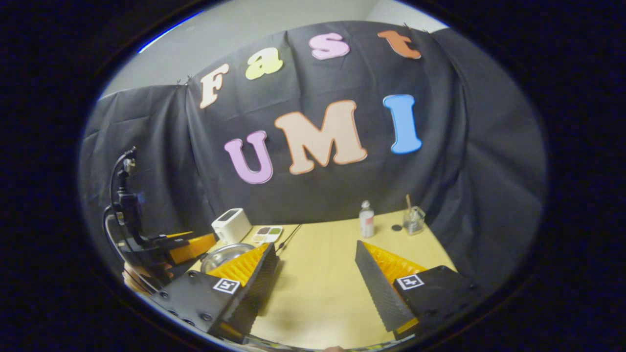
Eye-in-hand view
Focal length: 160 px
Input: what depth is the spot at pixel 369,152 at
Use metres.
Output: 0.667 metres, roughly.
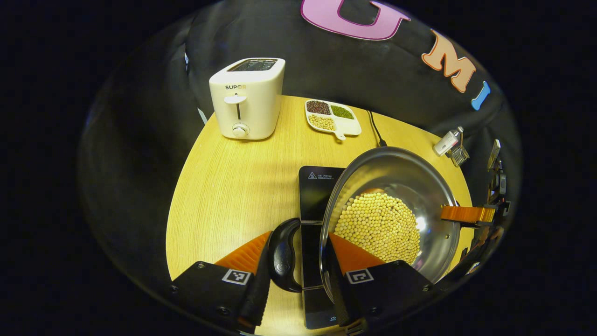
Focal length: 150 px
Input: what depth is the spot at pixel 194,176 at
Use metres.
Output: 0.231 metres, roughly.
